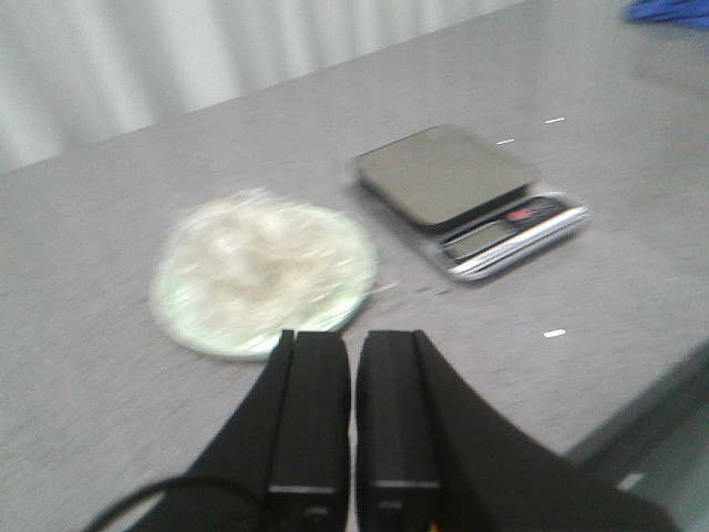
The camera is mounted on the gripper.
Query: is the spot at (410, 188) closer than 200 millimetres to the camera
Write 1 for yes and 0 for no.
Result: 0
Query: is the spot at (567, 204) closer than 1100 millimetres to the camera
Write 1 for yes and 0 for no.
Result: 1
Query: is the spot at (507, 308) closer than 290 millimetres to the camera
Write 1 for yes and 0 for no.
Result: 0
Query: is the spot at (172, 323) closer than 300 millimetres to the camera
Write 1 for yes and 0 for no.
Result: 0
Query: is the spot at (246, 490) closer than 100 millimetres to the camera
Write 1 for yes and 0 for no.
Result: 1
Query: is the spot at (54, 156) closer than 460 millimetres to the camera
Write 1 for yes and 0 for no.
Result: 0
Query: Check: the spot at (158, 391) nearer than 200 millimetres to camera? Write 1 for yes and 0 for no.
Result: 0
